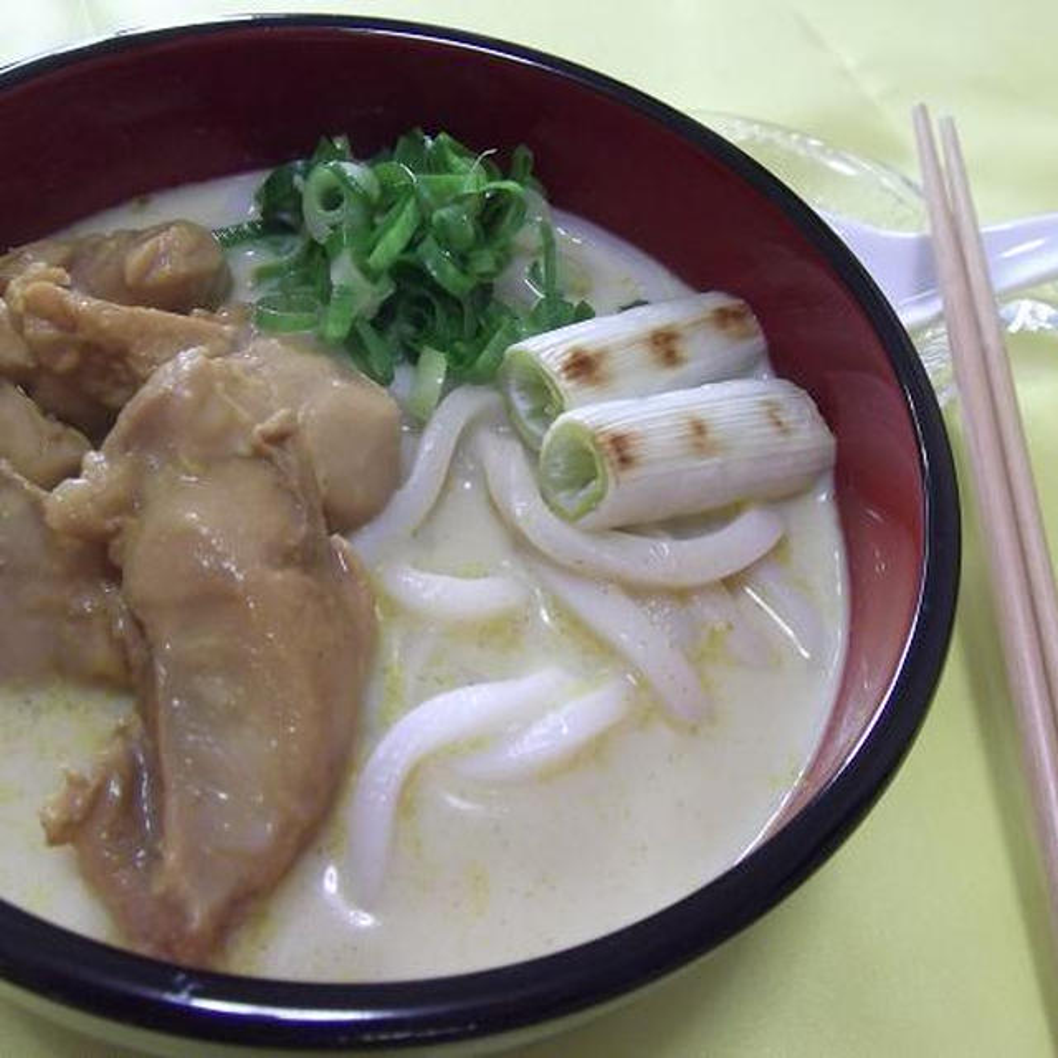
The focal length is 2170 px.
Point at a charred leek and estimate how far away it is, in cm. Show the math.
Location: (683, 452)
Edge pixels: (541, 475), (825, 428)
Size in pixels = √((825 - 541)² + (475 - 428)²) = 288 px
True size ≈ 4.5 cm
Depth = focal length × true size / size in pixels = 2170 × 4.5 / 288 = 33.9 cm
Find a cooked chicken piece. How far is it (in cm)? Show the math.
Location: (214, 655)
Edge pixels: (199, 962), (228, 362)
Size in pixels = √((228 - 199)² + (962 - 362)²) = 601 px
True size ≈ 8.4 cm
Depth = focal length × true size / size in pixels = 2170 × 8.4 / 601 = 30.3 cm
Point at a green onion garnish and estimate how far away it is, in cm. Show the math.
Location: (402, 258)
Edge pixels: (217, 232), (590, 308)
Size in pixels = √((590 - 217)² + (308 - 232)²) = 381 px
True size ≈ 6.3 cm
Depth = focal length × true size / size in pixels = 2170 × 6.3 / 381 = 35.9 cm
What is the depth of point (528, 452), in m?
0.35
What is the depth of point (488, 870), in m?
0.31
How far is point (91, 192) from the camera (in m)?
0.38
